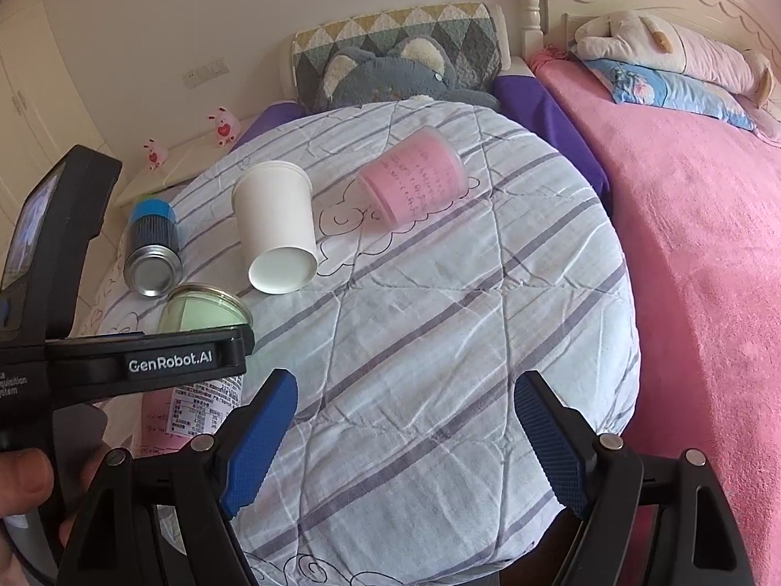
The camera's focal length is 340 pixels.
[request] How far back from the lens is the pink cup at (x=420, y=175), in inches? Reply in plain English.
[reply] The distance from the camera to the pink cup at (x=420, y=175) is 9.0 in.
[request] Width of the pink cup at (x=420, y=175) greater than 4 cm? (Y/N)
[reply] Y.
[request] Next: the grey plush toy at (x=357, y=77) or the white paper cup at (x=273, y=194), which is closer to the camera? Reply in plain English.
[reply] Of the grey plush toy at (x=357, y=77) and the white paper cup at (x=273, y=194), the camera is closer to the white paper cup.
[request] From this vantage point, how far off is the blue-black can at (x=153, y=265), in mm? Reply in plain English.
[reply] The camera sees the blue-black can at (x=153, y=265) at a depth of 251 mm.
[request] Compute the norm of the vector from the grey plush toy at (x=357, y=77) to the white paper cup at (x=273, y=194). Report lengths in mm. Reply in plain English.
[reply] In the real scene, the grey plush toy at (x=357, y=77) and the white paper cup at (x=273, y=194) are separated by 776 mm, point to point.
